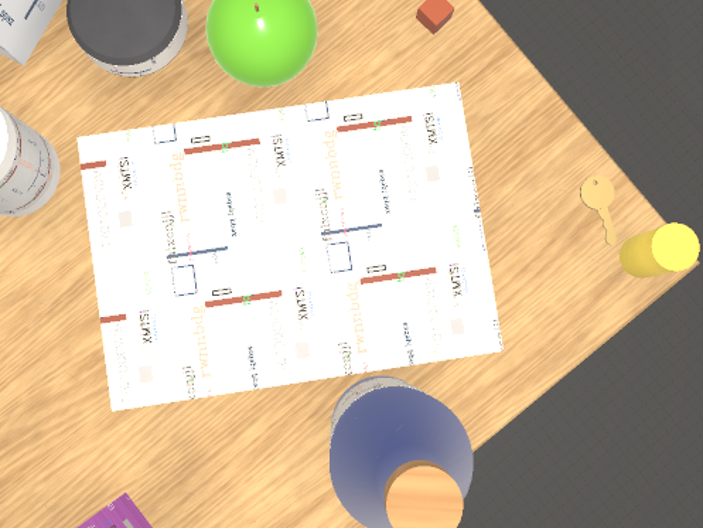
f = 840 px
Query: What is the distance between the spot at pixel (310, 258) and the bottle seen at (399, 460), measured point to point, in millimetres?
Result: I'd say 296 mm.
Query: Does the camera see the bottle seen at (399, 460) from a shorter distance than the spot at pixel (334, 278)?
Result: Yes
Query: What's the z-distance of the spot at pixel (208, 224) from the camera, in millimetres?
Result: 635 mm, roughly.
Query: Work out how far the spot at pixel (328, 224) is from the camera's viewpoint. Report lengths in millimetres.
Result: Depth: 637 mm.
Query: In three-dimensional space, how far apart are the spot at pixel (328, 224) and the spot at pixel (668, 278), in millimetres?
Result: Roughly 262 mm.
Query: Depth of the spot at pixel (299, 205) from the viewer, in millimetres?
Result: Its depth is about 638 mm.
Query: Could you estimate how far the spot at pixel (310, 258) is from the camera, in millimetres?
Result: Approximately 634 mm.
